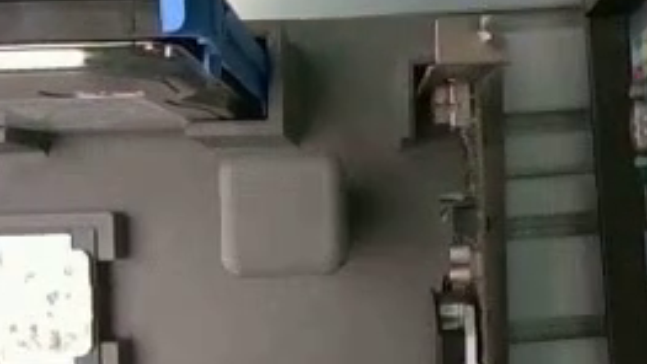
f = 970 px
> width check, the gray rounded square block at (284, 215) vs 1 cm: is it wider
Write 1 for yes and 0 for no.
1
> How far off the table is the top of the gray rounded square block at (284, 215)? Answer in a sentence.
It reaches 13.9 cm.
